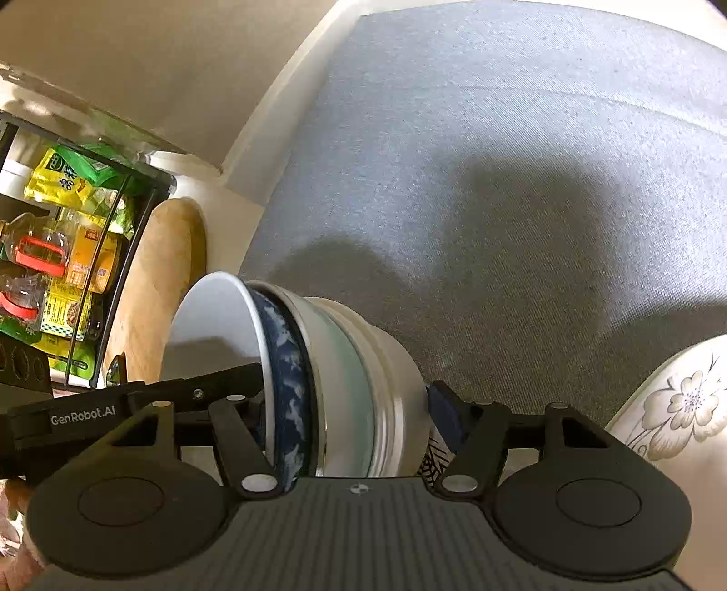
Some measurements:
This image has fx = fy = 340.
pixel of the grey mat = (500, 172)
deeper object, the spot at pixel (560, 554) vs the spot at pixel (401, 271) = The spot at pixel (401, 271).
